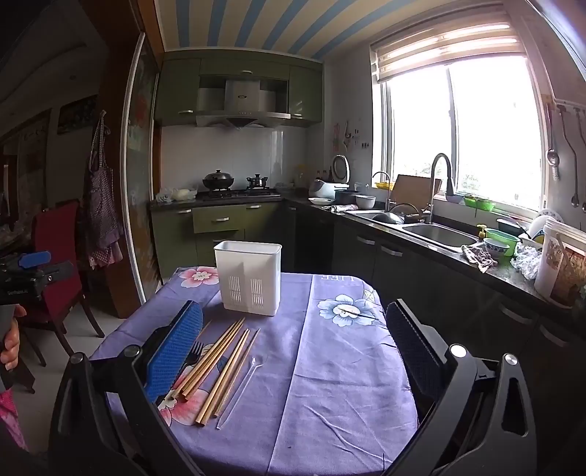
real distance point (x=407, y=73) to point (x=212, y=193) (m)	2.2
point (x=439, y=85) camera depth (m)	1.1
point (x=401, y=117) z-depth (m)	1.5
